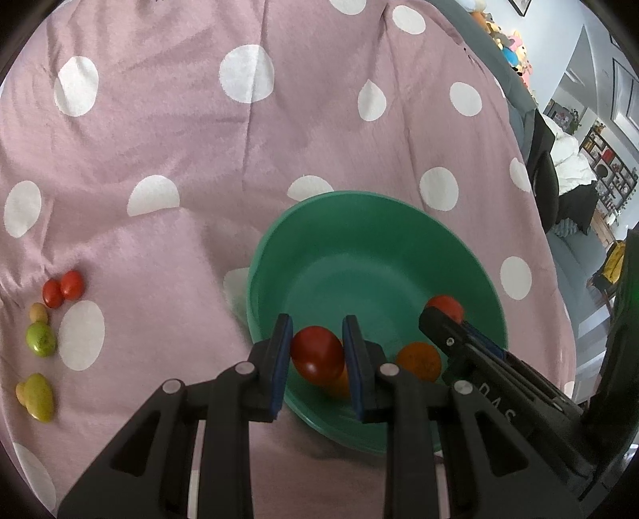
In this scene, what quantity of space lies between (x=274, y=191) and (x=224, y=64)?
0.172 meters

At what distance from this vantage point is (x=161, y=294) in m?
0.180

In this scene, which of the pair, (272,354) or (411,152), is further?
(411,152)

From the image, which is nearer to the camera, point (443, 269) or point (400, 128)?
point (443, 269)

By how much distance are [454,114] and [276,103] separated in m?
0.285

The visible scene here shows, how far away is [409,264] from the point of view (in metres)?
0.243

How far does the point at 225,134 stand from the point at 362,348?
26.2cm

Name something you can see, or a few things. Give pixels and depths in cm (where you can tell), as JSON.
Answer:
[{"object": "yellow-green fruit", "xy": [38, 397]}, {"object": "red tomato", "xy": [316, 351], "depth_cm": 10.3}, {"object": "round green fruit", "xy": [41, 339]}]

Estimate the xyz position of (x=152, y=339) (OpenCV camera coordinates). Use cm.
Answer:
(-13.6, 6.4, 15.9)

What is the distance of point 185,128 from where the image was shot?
206 mm

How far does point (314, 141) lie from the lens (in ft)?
1.006

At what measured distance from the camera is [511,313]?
284 millimetres

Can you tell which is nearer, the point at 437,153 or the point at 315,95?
the point at 315,95

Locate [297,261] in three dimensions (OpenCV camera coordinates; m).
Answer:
(-0.019, 0.000, 0.212)

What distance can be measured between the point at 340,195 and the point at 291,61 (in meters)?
0.179

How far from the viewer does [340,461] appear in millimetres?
109

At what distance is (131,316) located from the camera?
0.164 m

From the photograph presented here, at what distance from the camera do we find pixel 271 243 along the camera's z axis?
0.153 metres
